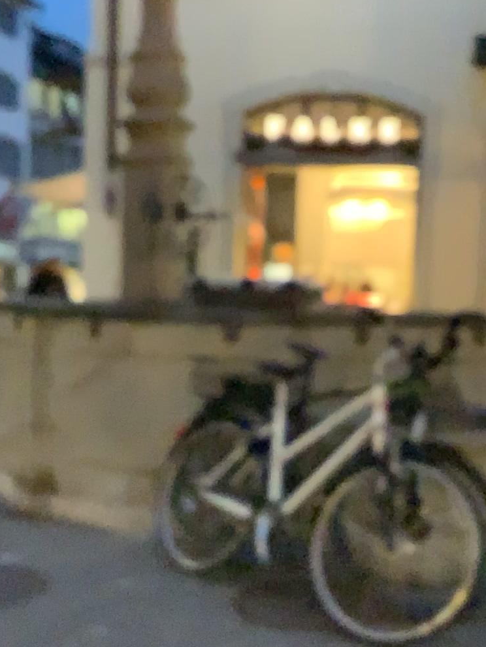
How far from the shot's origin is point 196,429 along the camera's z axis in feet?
16.1

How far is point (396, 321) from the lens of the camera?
4.23m

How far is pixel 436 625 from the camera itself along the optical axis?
3588 millimetres

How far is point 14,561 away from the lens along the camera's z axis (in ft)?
15.4

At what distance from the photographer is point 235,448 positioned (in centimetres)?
458

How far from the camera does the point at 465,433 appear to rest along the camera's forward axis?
184 inches

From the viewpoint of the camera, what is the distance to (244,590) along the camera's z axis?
4252 millimetres

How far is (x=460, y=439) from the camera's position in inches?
181

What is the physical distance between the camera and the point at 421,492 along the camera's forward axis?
379 centimetres
